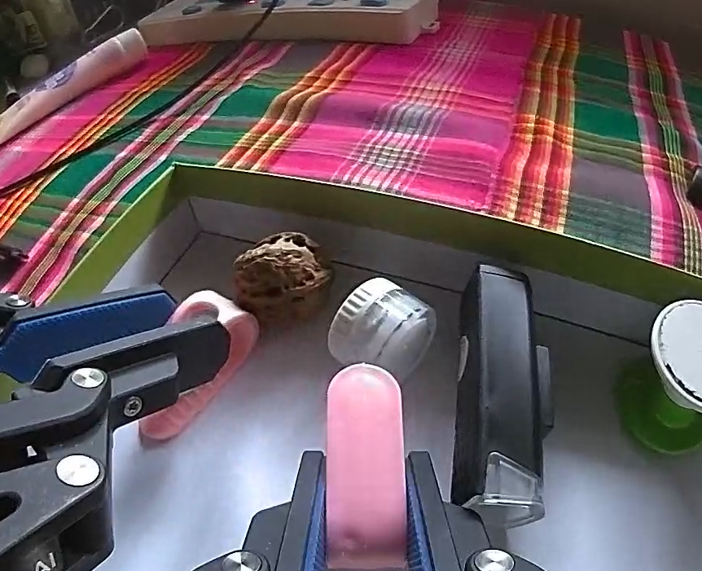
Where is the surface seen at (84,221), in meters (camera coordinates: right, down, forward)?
(-0.130, -0.034, 0.220)

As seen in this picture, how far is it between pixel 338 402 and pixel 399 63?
0.244 m

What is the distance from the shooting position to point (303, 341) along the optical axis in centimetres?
15.7

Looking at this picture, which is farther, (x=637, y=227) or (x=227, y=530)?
(x=637, y=227)

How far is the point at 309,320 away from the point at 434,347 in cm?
4.1

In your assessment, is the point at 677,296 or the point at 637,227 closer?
the point at 677,296

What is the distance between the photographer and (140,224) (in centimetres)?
16.6

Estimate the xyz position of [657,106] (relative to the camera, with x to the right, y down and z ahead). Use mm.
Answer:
(181, -113, 247)

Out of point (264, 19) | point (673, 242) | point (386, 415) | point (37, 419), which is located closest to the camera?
point (37, 419)

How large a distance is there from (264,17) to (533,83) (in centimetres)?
20.0

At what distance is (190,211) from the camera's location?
7.42 inches

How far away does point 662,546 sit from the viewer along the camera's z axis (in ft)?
0.329

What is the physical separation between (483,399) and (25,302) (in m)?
0.120

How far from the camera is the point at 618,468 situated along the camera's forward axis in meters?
0.117

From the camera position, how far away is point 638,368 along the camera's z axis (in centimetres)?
13.4

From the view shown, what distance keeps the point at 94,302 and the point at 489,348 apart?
0.102 m

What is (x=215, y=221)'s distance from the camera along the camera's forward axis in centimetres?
18.9

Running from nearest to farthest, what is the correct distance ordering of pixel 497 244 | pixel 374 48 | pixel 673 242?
pixel 497 244
pixel 673 242
pixel 374 48

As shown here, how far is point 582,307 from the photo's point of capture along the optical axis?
5.56 inches

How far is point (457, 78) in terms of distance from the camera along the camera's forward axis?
27.2 centimetres

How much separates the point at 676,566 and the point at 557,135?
196 millimetres

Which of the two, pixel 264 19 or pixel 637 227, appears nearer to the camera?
pixel 637 227

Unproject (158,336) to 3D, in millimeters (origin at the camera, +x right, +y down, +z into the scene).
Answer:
(-46, 11, 113)
